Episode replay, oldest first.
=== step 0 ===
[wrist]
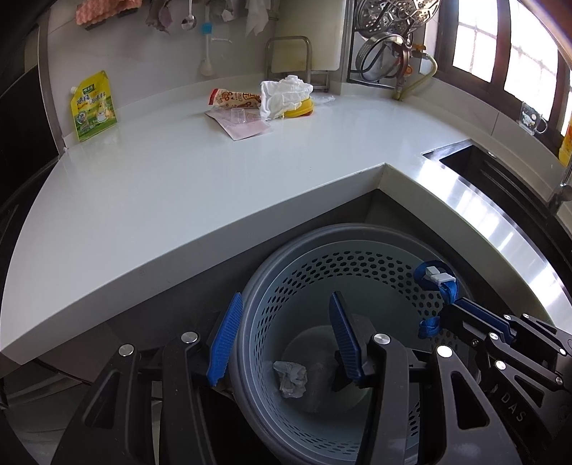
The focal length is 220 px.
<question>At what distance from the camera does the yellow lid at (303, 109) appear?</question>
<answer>32.1 centimeters</answer>
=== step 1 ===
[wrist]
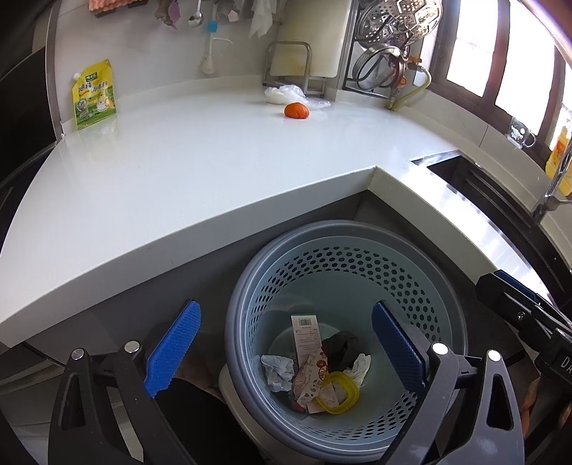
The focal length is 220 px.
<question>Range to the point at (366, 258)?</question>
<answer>29.7 centimeters</answer>
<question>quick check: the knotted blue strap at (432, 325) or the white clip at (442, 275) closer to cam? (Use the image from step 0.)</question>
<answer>the knotted blue strap</answer>
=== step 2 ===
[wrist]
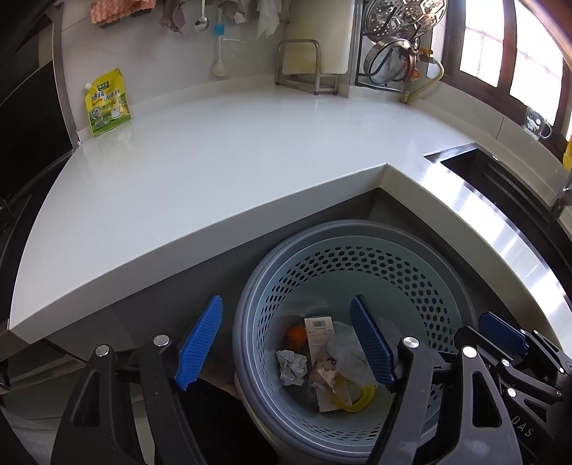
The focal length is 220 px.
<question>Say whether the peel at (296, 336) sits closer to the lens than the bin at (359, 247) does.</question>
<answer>no</answer>
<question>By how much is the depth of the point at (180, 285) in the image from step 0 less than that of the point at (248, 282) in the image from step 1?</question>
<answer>2.9 centimeters</answer>
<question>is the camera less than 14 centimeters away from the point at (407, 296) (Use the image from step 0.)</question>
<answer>no</answer>
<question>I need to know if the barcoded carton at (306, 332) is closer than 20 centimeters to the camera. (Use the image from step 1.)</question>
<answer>no</answer>
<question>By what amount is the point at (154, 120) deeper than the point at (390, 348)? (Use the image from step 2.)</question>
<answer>33.2 centimeters</answer>
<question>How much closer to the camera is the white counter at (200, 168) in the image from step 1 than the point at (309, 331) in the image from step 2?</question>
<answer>15.8 centimeters</answer>
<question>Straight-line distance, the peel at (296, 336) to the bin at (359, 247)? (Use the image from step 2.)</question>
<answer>19.1 centimeters</answer>
